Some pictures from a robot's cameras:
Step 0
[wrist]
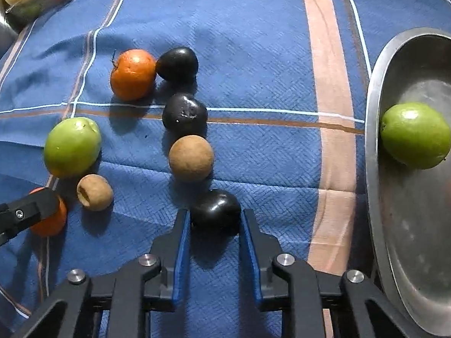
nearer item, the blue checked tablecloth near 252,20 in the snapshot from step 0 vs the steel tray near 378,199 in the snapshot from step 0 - The steel tray.
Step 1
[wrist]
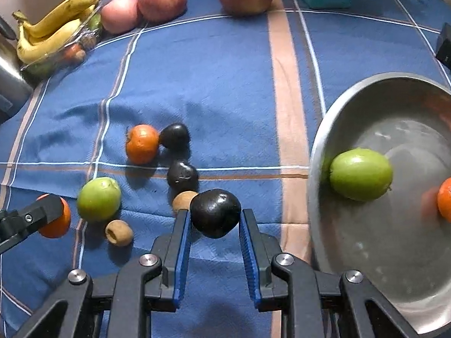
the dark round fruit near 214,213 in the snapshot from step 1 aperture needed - 2.7 cm.
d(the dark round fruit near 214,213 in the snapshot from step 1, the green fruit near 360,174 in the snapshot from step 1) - 10.9 cm.
